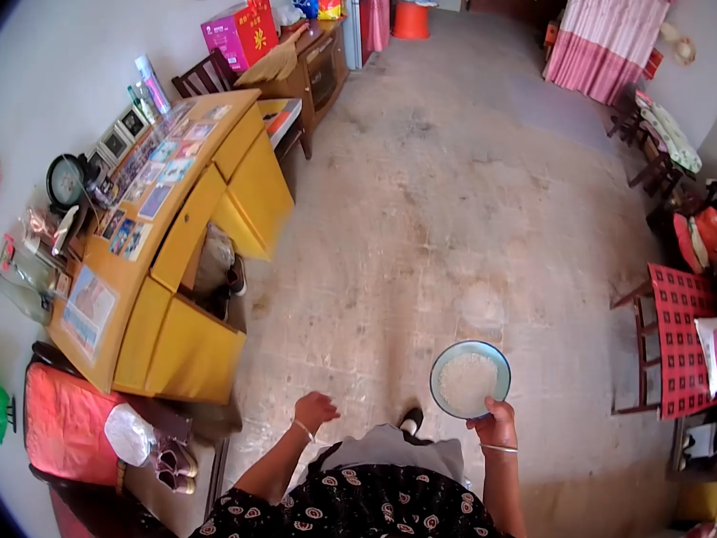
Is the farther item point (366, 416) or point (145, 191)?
point (366, 416)

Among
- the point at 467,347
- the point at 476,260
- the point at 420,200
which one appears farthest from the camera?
the point at 420,200

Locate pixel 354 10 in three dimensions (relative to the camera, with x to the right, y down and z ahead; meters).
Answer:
(-0.111, -2.215, 1.796)

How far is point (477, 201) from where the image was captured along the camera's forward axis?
1711mm

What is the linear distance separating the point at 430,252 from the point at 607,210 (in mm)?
1563

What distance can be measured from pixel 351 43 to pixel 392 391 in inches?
108.83

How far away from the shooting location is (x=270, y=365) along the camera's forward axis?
1377 millimetres

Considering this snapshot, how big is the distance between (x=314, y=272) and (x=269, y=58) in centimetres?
126.3

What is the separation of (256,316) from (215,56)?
1.508 meters

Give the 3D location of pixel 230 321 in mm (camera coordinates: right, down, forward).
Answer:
(-697, 280, 1474)

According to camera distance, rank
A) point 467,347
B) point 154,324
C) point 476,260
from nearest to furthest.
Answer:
1. point 467,347
2. point 154,324
3. point 476,260

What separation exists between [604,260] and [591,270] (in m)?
0.183

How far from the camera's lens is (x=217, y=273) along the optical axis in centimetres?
136.4

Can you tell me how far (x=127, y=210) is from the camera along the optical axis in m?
0.781

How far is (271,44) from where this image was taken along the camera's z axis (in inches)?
55.95

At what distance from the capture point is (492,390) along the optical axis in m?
0.417

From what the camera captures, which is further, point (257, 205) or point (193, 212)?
point (257, 205)

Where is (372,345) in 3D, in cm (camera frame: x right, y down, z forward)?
(6.2, 36.2, 137.3)

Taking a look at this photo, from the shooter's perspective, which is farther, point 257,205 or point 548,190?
point 548,190

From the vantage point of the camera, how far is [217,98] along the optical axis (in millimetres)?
1009

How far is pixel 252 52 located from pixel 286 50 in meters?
0.205

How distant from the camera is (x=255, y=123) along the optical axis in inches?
42.06

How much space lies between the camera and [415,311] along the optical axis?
4.711 ft
